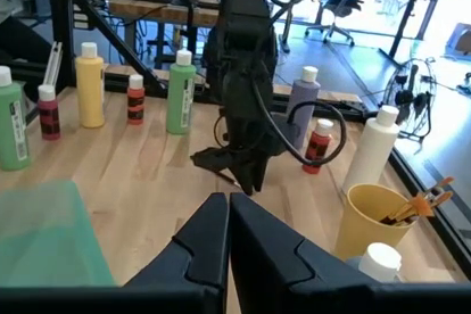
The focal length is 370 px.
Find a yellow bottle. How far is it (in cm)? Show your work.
Pixel: (90, 64)
Edges: (88, 42), (90, 127)
Span in pixels = √((90 - 88)² + (127 - 42)²) = 85 px
Real span ≈ 16.3 cm
Depth = focal length × real span / span in pixels = 370 × 16.3 / 85 = 71.0 cm
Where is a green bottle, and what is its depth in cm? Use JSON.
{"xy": [3, 93], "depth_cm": 53.3}
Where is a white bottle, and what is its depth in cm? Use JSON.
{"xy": [380, 133], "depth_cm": 55.7}
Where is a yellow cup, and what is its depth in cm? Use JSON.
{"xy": [376, 201], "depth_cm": 47.7}
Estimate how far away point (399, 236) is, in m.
0.429
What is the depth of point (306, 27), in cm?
454.0
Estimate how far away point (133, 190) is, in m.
0.584
